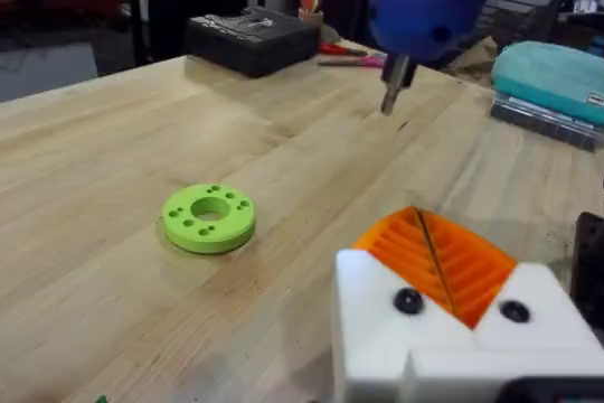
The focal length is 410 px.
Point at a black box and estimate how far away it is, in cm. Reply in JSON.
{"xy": [252, 40], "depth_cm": 69.8}
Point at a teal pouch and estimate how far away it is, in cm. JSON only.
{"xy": [563, 73], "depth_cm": 72.2}
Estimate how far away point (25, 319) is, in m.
0.299
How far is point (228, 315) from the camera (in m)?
0.330
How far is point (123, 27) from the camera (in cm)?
320.7
